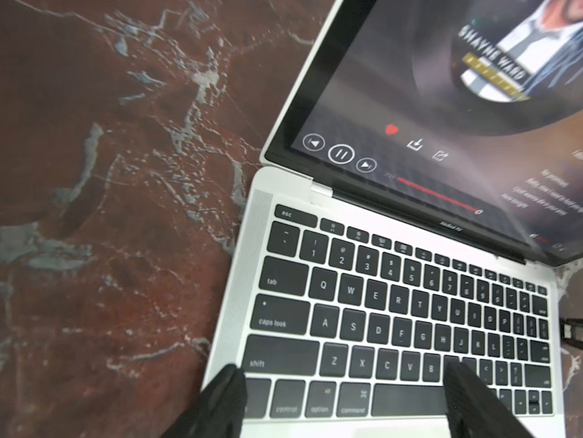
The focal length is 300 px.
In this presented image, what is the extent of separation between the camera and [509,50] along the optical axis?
0.337ft

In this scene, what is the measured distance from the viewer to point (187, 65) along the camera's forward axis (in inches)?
7.03

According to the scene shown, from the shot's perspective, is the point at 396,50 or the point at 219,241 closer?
the point at 396,50

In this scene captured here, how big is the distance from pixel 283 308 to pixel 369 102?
0.109 m

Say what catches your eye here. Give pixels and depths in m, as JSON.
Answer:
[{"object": "receiver", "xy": [568, 332], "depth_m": 0.255}]

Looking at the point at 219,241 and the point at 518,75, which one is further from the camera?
the point at 219,241

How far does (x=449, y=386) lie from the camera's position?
0.282 ft

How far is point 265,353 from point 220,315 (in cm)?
3.0

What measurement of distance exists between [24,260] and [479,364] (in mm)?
272

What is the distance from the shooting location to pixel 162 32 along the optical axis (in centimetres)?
17.7

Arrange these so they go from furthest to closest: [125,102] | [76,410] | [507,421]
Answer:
1. [125,102]
2. [76,410]
3. [507,421]

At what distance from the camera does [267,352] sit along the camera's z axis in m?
0.160

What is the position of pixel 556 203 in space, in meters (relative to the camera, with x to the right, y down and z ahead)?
(0.183, -0.010, 0.176)

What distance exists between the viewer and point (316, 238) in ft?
0.585

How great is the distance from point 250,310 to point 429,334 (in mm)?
125

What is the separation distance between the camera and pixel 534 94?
0.116 metres

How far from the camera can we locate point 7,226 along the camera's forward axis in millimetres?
144

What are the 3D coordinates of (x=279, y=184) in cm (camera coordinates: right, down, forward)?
(-0.5, -1.9, 17.5)
